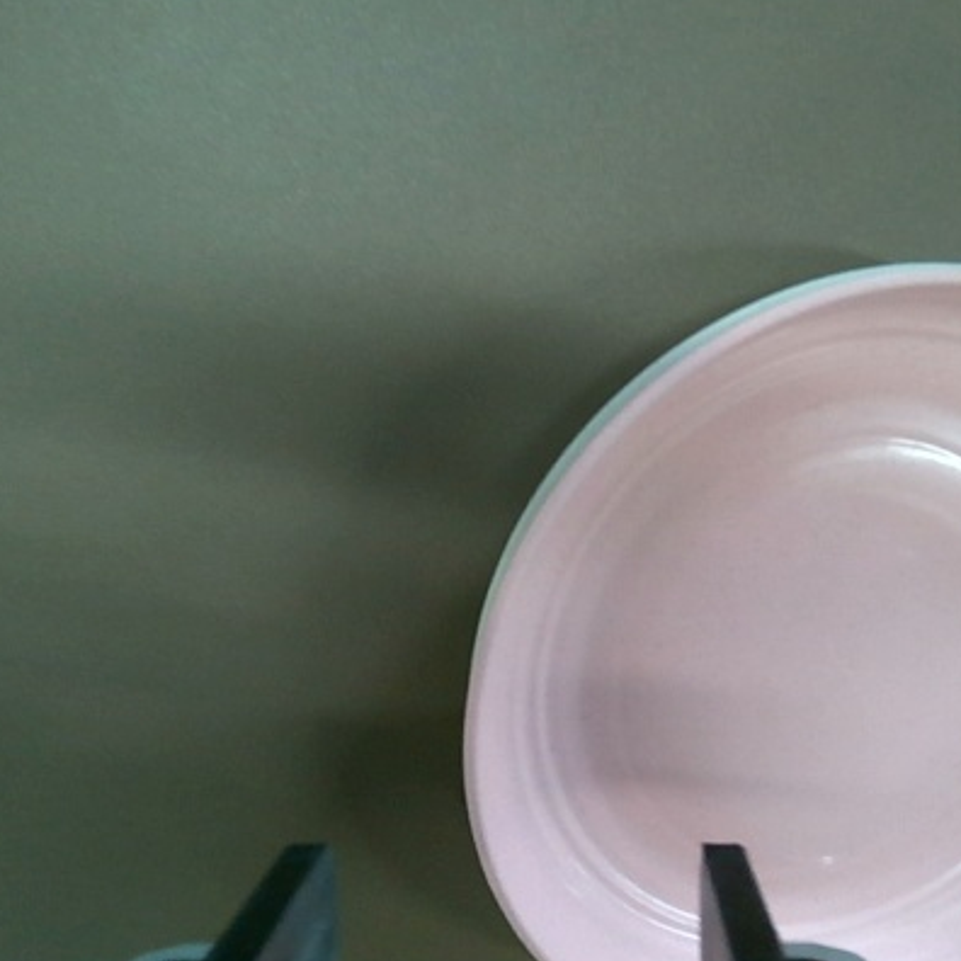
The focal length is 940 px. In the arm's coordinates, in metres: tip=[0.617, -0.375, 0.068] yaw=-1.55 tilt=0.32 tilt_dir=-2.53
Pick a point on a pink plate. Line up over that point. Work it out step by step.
Pink plate: at (874, 600)
Where the gripper would land: (486, 744)
Offset right in the image ≈ 0.098 m
Offset up in the image ≈ 0.018 m
Image right, in the arm's axes = (cos(yaw), sin(yaw)) = (cos(-1.55), sin(-1.55)) = (0.021, -1.000)
Image up, in the arm's axes = (-sin(yaw), cos(yaw)) = (1.000, 0.021)
Move = offset right × image right + offset up × image up = 0.098 × (0.021, -1.000) + 0.018 × (1.000, 0.021) = (0.020, -0.098) m
Goal = tip + move = (0.617, -0.375) + (0.020, -0.098) = (0.637, -0.473) m
Distance to move = √(0.020² + (-0.098)²) = 0.100 m
Lined up already (within 0.02 m)? 0.100 ≥ 0.02, so no
